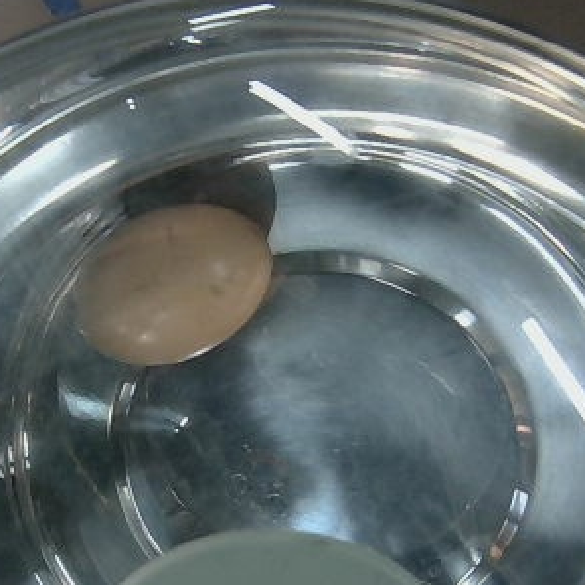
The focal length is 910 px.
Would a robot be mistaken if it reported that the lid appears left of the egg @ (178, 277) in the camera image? Yes
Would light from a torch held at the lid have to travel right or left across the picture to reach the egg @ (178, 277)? Left
